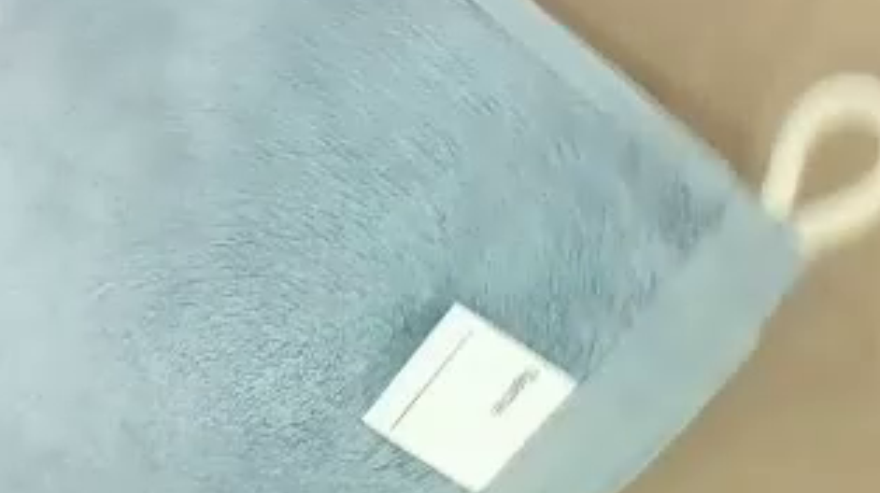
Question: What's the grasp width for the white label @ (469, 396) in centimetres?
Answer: 3.0

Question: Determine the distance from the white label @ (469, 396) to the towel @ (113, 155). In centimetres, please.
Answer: 8.9

